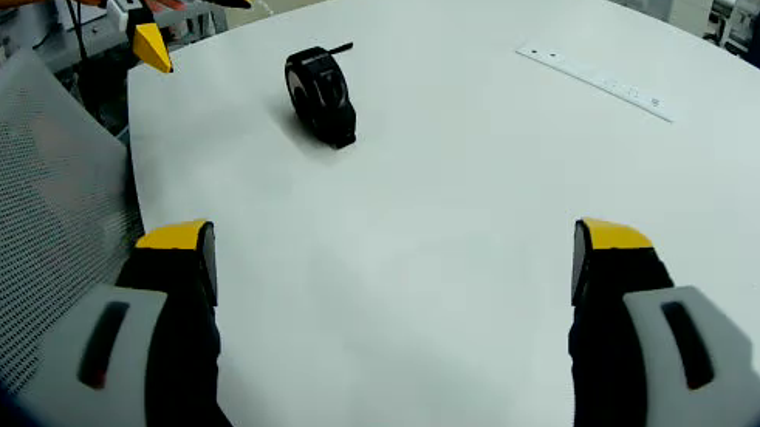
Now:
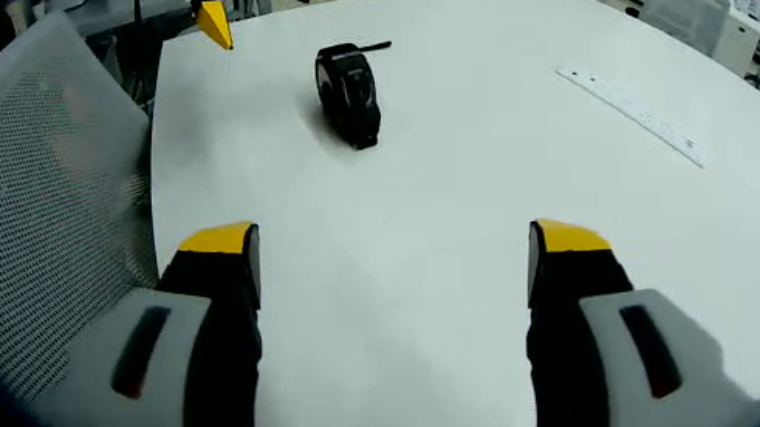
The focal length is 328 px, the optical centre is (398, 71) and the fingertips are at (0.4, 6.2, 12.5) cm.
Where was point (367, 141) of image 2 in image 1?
[345, 140]
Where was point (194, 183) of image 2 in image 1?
[179, 201]
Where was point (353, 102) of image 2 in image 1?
[328, 103]
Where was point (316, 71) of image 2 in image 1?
[287, 78]
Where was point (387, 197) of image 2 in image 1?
[372, 190]
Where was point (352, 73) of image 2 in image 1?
[323, 74]
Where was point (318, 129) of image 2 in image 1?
[294, 133]
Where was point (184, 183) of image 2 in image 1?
[170, 202]
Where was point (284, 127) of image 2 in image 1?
[260, 135]
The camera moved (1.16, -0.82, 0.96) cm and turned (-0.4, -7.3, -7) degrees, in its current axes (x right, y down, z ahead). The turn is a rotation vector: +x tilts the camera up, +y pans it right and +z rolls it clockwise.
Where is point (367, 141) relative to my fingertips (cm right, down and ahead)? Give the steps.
Same point in image 1: (345, 140)
Lens distortion: small
With the camera's turn undone = (345, 140) rotated by (0.4, 7.3, 7) degrees = (379, 132)
Parallax in x = 379 - 367 = 12 px
Pixels from centre = 379 - 398 = -19 px
Depth = (focal length * move right - pixels from centre * move ahead) / parallax = (328 * 1.16 - (-19) * 0.96) / 12 = (380.48 - (-18.24)) / 12 = 398.72 / 12 = 33.2 cm
Right of the camera ~ -3.2 cm
Down from the camera ~ 7.3 cm
Offset = (right, down, depth) - fingertips = (-3.2, 7.3, 33.2) - (0.4, 6.2, 12.5) = (-3.6, 1.1, 20.7) cm
Between the fingers? no
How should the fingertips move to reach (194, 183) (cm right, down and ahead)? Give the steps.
Same point in image 1: (179, 201)
Lens distortion: too large to triangulate
Depth by eye ~ 25.9 cm
Right of the camera ~ -19.7 cm
Down from the camera ~ 10.8 cm
Offset = (right, down, depth) - fingertips = (-19.7, 10.8, 25.9) - (0.4, 6.2, 12.5) = (-20.1, 4.6, 13.4) cm
Between the fingers? no
